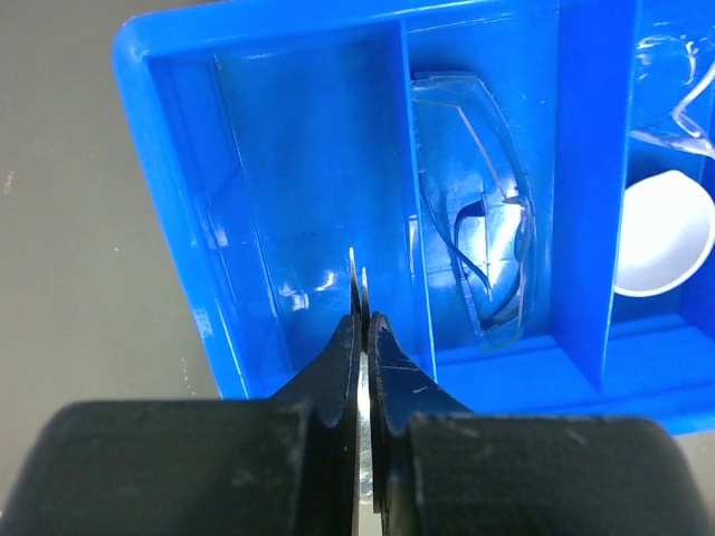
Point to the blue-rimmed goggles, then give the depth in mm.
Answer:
(492, 229), 243 mm

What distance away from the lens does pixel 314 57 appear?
8.02 inches

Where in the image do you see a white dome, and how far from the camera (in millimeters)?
(668, 237), 224 millimeters

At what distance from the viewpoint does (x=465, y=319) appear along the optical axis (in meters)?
0.265

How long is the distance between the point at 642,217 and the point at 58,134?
0.977ft

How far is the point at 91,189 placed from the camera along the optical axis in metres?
0.229

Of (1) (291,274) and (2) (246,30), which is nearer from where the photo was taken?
(2) (246,30)

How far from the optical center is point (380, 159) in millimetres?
225

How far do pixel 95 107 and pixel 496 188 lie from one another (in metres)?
0.208

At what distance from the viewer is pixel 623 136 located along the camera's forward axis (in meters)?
0.171

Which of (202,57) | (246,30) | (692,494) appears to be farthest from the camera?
(202,57)

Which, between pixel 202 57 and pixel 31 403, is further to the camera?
pixel 31 403

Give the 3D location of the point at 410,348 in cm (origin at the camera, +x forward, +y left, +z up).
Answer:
(27.2, -2.9, -5.0)

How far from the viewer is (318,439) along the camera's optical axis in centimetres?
4.2

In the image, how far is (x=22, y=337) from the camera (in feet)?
0.861

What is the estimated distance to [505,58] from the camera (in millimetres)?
209

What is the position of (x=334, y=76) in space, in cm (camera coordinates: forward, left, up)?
(20.8, 1.4, 9.2)

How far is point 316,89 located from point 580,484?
210mm

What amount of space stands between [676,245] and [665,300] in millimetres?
53

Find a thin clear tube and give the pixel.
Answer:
(364, 430)
